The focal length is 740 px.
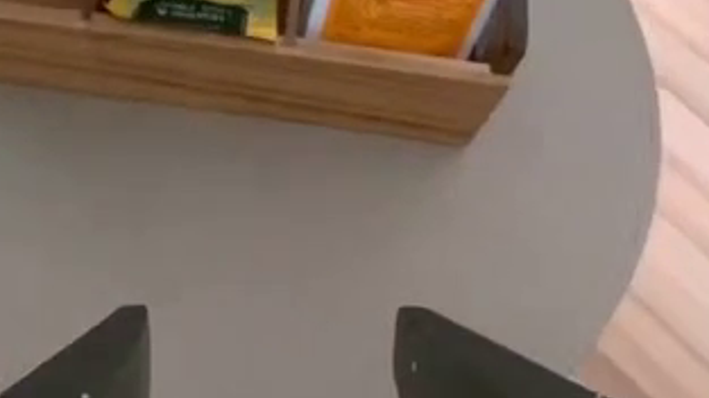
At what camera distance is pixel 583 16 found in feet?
1.188

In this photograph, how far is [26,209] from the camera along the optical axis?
276 mm

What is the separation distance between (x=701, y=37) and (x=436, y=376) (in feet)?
1.071

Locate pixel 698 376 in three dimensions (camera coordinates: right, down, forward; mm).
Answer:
(127, 67, 303)

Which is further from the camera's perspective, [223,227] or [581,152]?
[581,152]

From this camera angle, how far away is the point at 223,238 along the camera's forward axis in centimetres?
28.8

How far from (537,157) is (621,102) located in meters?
0.049

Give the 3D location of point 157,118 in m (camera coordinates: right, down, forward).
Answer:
(-0.084, -0.034, 0.303)

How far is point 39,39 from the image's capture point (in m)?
0.267

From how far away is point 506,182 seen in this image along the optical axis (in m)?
0.321

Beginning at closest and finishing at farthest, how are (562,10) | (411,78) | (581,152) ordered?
(411,78) → (581,152) → (562,10)

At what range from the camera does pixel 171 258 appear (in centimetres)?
28.0

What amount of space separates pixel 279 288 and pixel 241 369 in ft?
0.115

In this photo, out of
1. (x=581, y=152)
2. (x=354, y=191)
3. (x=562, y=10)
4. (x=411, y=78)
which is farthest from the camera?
(x=562, y=10)

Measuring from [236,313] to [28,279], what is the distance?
0.082 m

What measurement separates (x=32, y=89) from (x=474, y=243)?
19.5 cm

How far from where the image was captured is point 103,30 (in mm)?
261

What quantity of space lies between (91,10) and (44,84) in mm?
52

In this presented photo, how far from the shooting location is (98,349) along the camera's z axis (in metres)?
0.083

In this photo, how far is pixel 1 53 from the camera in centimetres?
27.5

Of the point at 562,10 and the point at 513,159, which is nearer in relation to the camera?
the point at 513,159

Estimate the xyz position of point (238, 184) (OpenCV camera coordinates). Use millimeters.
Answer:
(-48, -6, 298)

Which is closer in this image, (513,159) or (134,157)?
(134,157)
